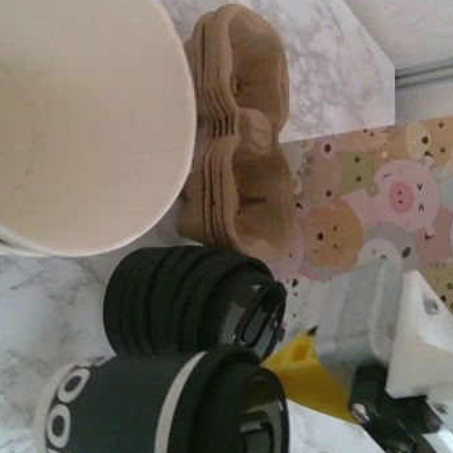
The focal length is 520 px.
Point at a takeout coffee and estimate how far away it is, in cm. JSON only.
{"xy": [134, 420], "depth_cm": 23.5}
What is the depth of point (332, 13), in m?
0.765
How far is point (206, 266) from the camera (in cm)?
33.9
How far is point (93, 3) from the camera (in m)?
0.158
